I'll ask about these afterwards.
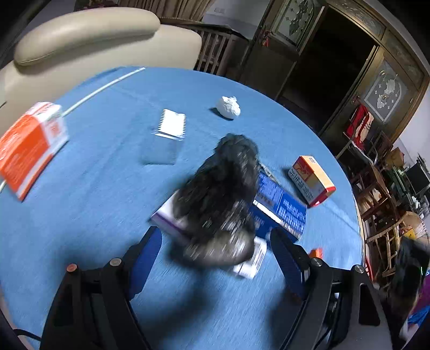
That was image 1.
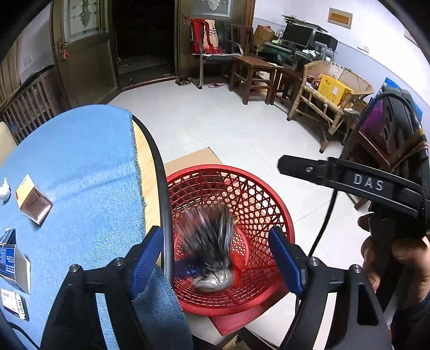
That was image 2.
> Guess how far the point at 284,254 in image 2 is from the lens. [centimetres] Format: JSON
{"value_cm": 8.2}
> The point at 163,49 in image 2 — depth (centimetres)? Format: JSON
{"value_cm": 248.3}
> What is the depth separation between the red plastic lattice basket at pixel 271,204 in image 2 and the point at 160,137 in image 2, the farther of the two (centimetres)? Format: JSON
{"value_cm": 97.1}
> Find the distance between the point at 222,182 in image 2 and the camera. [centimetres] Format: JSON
{"value_cm": 31.4}
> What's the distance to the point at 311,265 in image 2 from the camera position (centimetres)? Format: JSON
{"value_cm": 6.6}
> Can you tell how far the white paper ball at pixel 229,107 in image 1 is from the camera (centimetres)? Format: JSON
{"value_cm": 32.2}
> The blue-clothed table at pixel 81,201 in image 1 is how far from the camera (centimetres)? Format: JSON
{"value_cm": 14.8}
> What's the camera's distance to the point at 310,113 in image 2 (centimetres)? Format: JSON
{"value_cm": 149.3}
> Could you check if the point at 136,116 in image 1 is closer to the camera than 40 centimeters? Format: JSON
{"value": true}
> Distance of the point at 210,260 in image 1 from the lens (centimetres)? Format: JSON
{"value_cm": 12.1}
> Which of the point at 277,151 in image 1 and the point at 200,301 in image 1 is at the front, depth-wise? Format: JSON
{"value": "point at 200,301 in image 1"}
